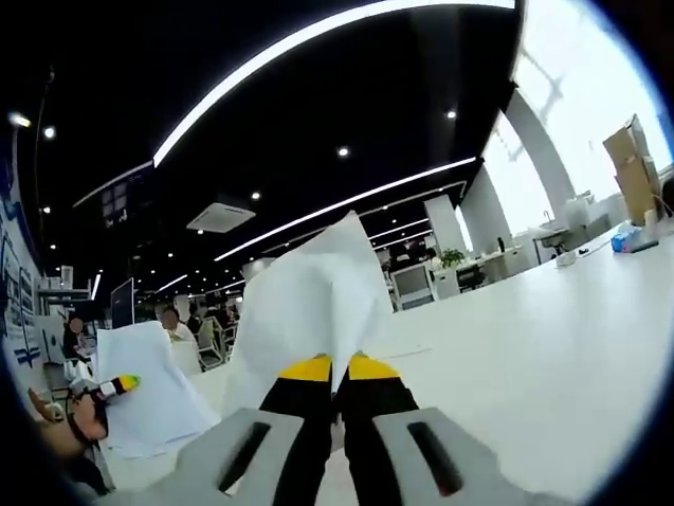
d(the spot at <261, 195>, the spot at <402, 295>) (centimetres) = 282
the spot at <402, 295> depth estimate (centimetres) = 241
farther item, the spot at <261, 195> vs the spot at <392, 216> = spot at <392, 216>
straight-line distance the spot at <525, 217> to the spot at <249, 344> (centimetres) = 417
3D distance between the spot at <392, 216> and the spot at <167, 301> (centimetres) = 706
more distant: the spot at <249, 344> or the spot at <525, 217> = spot at <525, 217>
